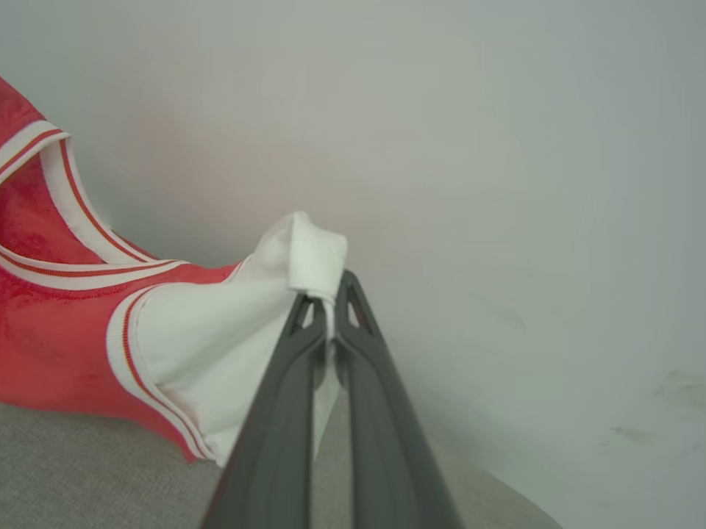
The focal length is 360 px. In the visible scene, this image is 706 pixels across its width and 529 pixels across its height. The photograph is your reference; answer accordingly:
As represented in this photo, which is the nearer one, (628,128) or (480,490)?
(628,128)

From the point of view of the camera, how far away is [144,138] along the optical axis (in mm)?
368

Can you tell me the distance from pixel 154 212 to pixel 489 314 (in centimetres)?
41.5

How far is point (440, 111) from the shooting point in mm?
290

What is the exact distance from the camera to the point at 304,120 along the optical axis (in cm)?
31.9

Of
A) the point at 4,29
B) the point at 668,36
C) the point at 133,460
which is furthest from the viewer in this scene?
the point at 4,29

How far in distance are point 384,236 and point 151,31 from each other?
0.945 ft

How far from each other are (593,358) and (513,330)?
0.283 feet

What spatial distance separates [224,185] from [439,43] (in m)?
0.247

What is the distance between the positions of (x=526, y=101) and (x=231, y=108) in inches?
9.92

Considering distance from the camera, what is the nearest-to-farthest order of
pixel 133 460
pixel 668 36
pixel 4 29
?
1. pixel 133 460
2. pixel 668 36
3. pixel 4 29

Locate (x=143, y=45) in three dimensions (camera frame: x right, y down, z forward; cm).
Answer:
(-19.3, -20.4, 30.8)

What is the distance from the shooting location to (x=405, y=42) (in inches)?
10.50

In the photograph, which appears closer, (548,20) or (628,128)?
(548,20)

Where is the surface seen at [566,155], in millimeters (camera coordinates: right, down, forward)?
(167, -86, 289)

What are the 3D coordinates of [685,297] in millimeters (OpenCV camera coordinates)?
(302, 30, 335)

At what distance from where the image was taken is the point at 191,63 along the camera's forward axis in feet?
1.016

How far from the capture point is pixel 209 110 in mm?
333

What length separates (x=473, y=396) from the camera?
0.433m

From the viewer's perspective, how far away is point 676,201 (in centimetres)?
29.0

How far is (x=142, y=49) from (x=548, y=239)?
0.413m

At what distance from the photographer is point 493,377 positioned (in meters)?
0.423

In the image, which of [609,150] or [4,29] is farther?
[4,29]
